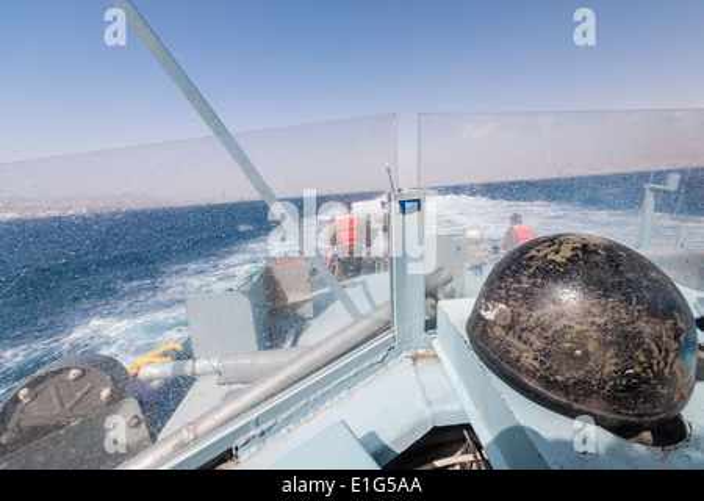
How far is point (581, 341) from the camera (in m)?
0.41
